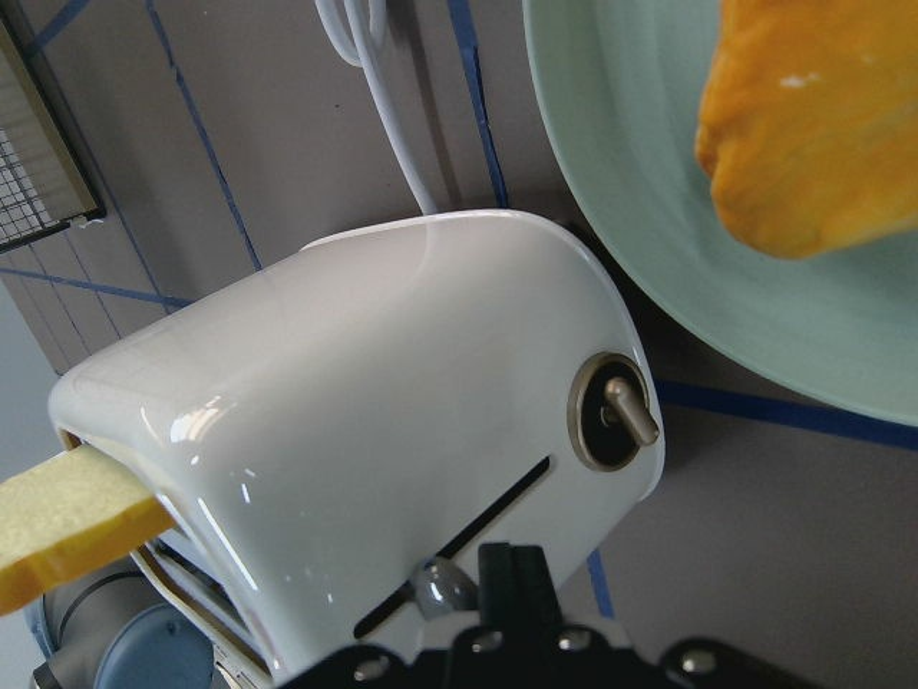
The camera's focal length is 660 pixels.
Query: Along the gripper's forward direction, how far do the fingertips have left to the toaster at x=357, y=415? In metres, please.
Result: 0.015
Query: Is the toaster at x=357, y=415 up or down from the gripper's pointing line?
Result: up
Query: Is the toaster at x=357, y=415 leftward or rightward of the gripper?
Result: left
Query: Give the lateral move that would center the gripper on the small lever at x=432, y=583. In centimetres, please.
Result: left: 1.9
